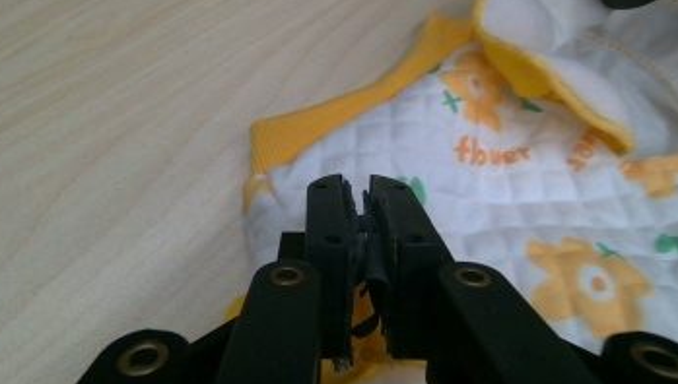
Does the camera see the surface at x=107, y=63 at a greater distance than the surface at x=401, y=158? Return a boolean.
True
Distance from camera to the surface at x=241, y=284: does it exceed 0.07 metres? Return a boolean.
True
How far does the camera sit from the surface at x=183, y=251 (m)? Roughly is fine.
Around 0.14 metres.
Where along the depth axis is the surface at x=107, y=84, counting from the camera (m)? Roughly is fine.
Around 0.16 metres.
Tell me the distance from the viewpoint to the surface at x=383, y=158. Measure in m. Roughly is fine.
Around 0.12 metres.
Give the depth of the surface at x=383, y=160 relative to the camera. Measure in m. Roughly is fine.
Around 0.12 metres.
